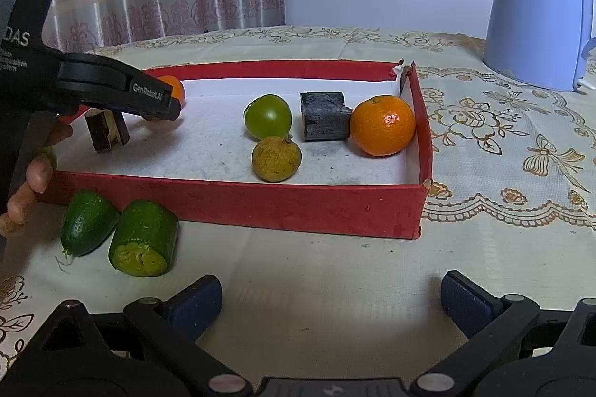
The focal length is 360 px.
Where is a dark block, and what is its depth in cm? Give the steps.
Position in the image: (324, 115)
Endpoints: (302, 117), (351, 114)
Apparent size = √((351 - 302)² + (117 - 114)²) = 49 px
Physical size ≈ 3.4 cm
Depth = focal length × physical size / apparent size = 360 × 3.4 / 49 = 25.0 cm
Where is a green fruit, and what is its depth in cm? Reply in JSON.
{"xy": [268, 116], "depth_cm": 24.9}
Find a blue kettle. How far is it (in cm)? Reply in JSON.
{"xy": [546, 6], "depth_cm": 34.3}
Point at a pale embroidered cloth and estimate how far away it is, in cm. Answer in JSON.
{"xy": [500, 249], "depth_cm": 17.7}
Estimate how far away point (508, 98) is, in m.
0.34
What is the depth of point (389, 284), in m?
0.16
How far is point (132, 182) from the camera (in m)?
0.17
